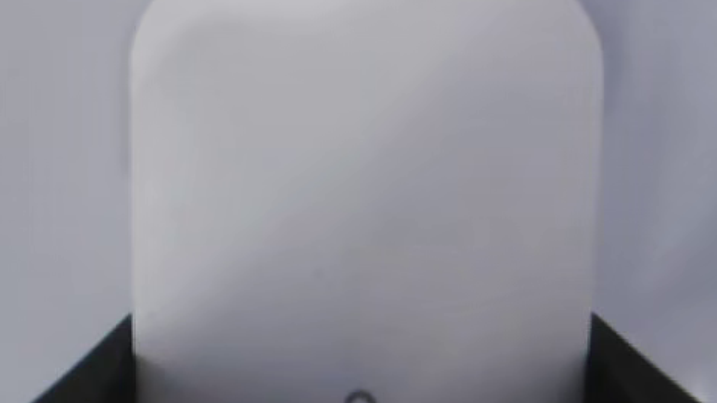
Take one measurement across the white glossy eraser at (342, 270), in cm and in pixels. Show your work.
Physical size ≈ 6.3 cm
Opposite edges: (135, 270), (591, 270)
Apparent size = 591 - 135 = 456 px
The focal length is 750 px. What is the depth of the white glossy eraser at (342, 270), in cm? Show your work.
Distance = focal length · physical size / apparent size = 750 · 6.3 / 456 = 10.4 cm
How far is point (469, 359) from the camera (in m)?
0.10
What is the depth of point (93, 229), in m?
0.14
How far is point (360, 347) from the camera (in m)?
0.11
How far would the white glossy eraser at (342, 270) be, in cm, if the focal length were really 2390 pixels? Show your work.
Distance = focal length · physical size / apparent size = 2390 · 6.3 / 456 = 33.0 cm
